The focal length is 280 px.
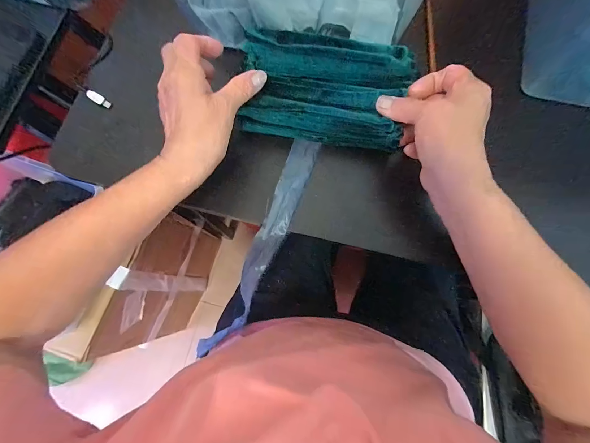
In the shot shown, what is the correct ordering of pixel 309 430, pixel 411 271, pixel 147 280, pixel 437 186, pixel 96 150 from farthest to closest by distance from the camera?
pixel 147 280
pixel 411 271
pixel 96 150
pixel 437 186
pixel 309 430

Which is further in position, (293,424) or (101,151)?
(101,151)

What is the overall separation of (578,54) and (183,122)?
15.36 inches

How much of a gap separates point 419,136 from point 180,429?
30.2 centimetres

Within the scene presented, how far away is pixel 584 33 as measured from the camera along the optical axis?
0.261m

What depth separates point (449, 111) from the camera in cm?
23.3

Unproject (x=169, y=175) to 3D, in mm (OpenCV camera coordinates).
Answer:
(-115, -43, 255)

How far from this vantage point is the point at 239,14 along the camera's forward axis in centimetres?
31.2

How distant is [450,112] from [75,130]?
40.4 centimetres

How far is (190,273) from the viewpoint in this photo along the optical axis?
0.920 meters

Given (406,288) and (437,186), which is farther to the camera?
(406,288)

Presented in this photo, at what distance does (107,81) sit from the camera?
1.234ft

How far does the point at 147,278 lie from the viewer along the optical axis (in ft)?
2.151

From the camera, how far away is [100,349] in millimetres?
570

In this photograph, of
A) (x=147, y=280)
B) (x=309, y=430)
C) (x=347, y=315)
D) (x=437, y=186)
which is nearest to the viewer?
(x=309, y=430)

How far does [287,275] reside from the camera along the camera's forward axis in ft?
1.566

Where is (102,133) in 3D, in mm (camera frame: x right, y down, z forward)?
(-248, -114, 357)

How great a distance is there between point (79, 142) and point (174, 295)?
582mm

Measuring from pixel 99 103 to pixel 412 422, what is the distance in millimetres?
473

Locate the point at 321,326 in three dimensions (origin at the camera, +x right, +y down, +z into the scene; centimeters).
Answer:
(3.4, 13.7, 36.4)

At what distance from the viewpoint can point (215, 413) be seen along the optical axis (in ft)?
0.683

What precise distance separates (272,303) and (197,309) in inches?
27.35

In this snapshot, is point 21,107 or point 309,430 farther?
point 21,107
